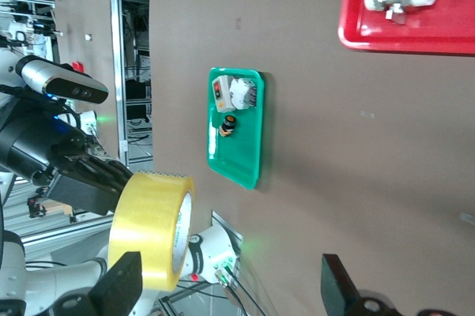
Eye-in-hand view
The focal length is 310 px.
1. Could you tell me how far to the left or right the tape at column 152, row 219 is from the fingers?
left 80 millimeters
